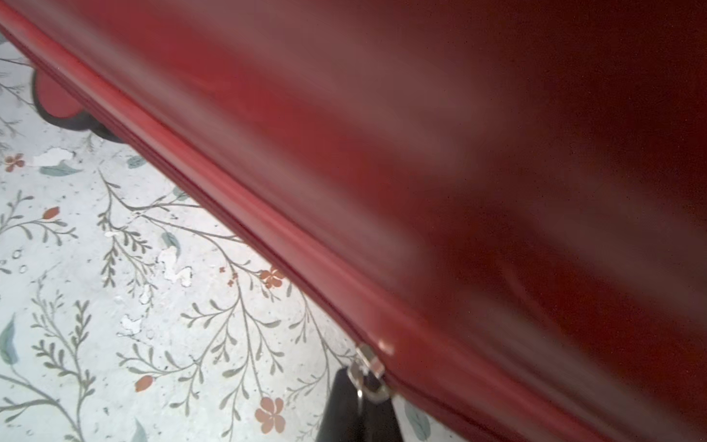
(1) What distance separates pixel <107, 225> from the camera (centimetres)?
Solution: ~22.7 centimetres
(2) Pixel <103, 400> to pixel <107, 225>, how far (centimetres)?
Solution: ~10.3 centimetres
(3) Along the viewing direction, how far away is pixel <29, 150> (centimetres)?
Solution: ~24.4 centimetres
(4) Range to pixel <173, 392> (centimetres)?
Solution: ~19.9 centimetres
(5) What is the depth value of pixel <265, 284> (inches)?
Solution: ~8.5 inches
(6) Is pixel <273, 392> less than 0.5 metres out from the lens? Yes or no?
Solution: Yes
